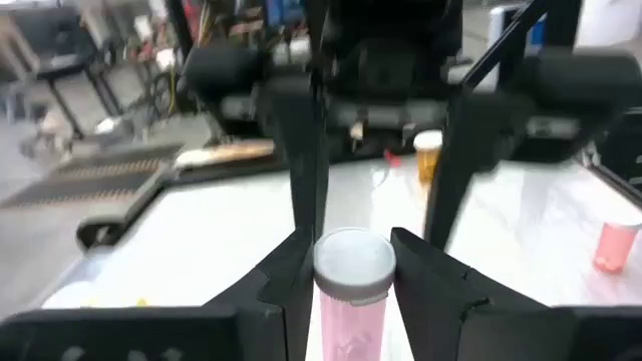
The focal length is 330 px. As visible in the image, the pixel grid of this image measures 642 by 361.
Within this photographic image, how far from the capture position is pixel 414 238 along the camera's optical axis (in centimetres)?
9.6

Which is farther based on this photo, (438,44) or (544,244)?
(544,244)

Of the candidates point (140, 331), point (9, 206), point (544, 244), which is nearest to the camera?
point (140, 331)

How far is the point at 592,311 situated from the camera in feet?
0.118

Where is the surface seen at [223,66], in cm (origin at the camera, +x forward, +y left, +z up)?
(13.6, 4.2, 4.9)

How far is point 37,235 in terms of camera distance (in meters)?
2.286

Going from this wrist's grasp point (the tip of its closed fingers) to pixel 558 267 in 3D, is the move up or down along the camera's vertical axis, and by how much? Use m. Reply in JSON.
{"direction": "down", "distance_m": 0.069}

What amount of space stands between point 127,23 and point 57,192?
2261 millimetres

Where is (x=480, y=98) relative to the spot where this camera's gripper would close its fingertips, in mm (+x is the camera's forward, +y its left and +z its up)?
(20, -53, 53)

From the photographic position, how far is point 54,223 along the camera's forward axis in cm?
238.5

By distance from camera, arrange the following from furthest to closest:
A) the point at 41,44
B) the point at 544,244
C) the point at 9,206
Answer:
the point at 41,44, the point at 9,206, the point at 544,244

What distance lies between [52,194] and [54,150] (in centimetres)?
140.1

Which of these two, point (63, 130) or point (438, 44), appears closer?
point (438, 44)

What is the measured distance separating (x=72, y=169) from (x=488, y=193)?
3934 mm

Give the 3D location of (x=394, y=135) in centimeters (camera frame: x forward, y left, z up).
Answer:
(16.0, -3.5, 2.3)

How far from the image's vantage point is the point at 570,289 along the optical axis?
0.315 m

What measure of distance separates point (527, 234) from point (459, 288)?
15.32 inches

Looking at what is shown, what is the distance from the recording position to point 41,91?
374.2cm

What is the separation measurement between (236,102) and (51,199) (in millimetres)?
3477

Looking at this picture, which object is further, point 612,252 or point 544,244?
point 544,244

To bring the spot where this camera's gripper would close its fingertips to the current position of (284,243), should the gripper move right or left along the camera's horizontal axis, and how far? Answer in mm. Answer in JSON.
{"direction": "left", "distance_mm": 21}

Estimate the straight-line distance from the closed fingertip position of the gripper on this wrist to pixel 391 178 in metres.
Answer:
0.448

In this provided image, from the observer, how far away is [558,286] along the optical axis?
12.64 inches

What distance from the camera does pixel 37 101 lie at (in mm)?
3785

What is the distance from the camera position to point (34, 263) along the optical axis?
6.564ft

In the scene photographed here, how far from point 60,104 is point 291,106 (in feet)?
16.109

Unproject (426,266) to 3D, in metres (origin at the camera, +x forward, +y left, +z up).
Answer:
(0.076, -0.024, -0.019)
